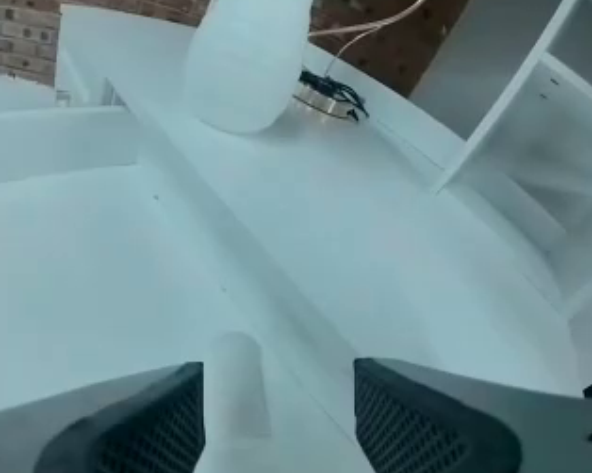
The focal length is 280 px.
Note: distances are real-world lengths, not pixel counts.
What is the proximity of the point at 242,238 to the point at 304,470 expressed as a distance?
18.9 centimetres

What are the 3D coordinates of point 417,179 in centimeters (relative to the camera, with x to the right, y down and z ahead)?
(18.8, -8.6, 41.8)

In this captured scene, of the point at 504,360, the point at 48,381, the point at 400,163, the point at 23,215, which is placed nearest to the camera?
the point at 48,381

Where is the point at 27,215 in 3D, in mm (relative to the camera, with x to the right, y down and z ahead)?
(-268, -19, 218)

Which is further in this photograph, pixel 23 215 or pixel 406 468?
pixel 23 215

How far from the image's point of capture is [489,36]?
856 millimetres

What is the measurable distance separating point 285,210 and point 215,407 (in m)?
0.16

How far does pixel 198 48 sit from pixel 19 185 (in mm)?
248

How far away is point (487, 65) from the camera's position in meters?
0.89

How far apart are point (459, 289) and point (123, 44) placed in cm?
51.6

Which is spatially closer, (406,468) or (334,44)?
(406,468)

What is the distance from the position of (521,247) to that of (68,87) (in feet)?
2.73

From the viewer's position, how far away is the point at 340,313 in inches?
5.83

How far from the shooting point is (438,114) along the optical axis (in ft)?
3.49

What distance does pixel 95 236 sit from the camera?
0.810 ft

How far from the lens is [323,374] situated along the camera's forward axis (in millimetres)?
219

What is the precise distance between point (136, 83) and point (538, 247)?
715 millimetres

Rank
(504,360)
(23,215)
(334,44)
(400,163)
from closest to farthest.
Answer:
(504,360), (23,215), (400,163), (334,44)

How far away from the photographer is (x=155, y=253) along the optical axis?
0.884ft

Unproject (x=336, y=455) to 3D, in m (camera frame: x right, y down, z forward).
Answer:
(0.036, 0.185, 0.208)

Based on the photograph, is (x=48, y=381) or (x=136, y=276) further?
(x=136, y=276)

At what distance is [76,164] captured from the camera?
28.1 centimetres

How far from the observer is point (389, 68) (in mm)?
1046
